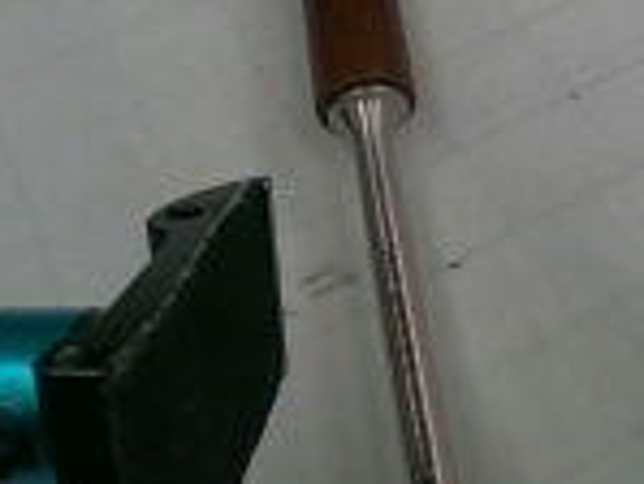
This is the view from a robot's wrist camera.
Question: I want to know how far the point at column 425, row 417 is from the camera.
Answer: ~14.2 centimetres.

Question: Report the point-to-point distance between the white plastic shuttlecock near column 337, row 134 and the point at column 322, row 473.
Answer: White plastic shuttlecock not found.

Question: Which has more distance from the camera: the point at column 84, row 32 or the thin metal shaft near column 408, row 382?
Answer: The point at column 84, row 32.

